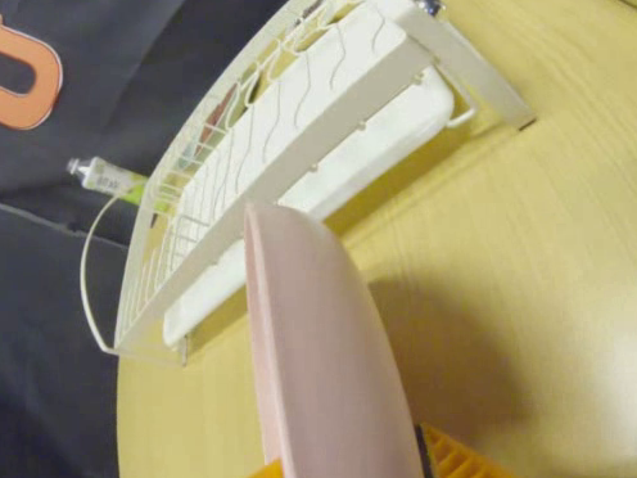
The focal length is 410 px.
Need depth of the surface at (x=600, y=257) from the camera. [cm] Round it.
Its depth is about 14 cm.
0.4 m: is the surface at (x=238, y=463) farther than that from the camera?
No
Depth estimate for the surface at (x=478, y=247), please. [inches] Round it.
Estimated at 7 in.
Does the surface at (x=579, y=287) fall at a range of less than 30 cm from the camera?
Yes
